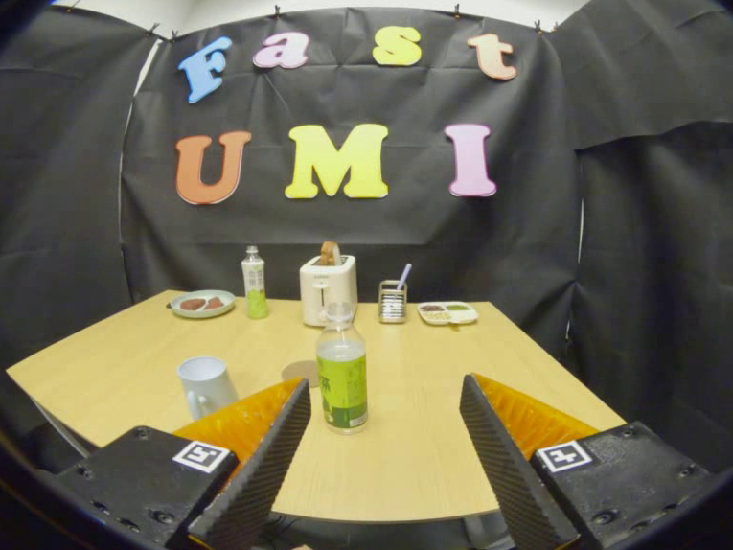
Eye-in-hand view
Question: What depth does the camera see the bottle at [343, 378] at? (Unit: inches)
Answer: approx. 13.5 inches

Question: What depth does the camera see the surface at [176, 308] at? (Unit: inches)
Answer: approx. 30.7 inches

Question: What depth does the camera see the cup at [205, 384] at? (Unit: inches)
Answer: approx. 13.5 inches

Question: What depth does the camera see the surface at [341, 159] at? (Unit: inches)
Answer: approx. 39.1 inches

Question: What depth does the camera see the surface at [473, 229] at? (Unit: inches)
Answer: approx. 39.2 inches

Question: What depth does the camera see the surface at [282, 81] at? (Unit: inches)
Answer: approx. 36.4 inches

